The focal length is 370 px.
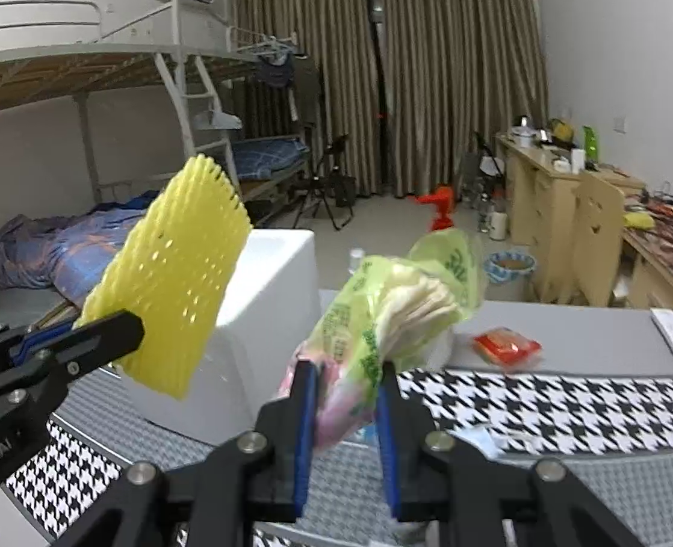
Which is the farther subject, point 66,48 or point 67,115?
point 67,115

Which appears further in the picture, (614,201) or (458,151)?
(458,151)

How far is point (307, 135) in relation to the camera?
3.79 meters

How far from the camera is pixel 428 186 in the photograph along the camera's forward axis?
369.8cm

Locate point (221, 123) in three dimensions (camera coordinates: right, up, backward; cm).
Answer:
(-67.6, 87.9, -195.8)

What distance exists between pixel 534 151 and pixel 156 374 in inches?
100.47

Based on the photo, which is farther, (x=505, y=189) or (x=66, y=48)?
(x=505, y=189)

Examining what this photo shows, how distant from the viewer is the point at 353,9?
310.3 cm

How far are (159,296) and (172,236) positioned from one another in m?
0.03

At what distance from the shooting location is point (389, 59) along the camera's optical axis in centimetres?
325.0

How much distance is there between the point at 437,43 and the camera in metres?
3.06

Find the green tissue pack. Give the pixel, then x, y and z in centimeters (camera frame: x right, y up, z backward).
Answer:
[392, 306], at (1.7, -1.0, -10.9)

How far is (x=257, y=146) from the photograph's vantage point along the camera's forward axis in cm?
354.9

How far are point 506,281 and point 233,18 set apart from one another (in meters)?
3.99

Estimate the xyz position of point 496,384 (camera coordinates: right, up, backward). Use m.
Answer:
(0.181, -0.125, -0.377)

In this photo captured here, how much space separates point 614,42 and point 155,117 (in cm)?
354.5

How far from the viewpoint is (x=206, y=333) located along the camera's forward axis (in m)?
0.18

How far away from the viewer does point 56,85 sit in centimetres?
148.0
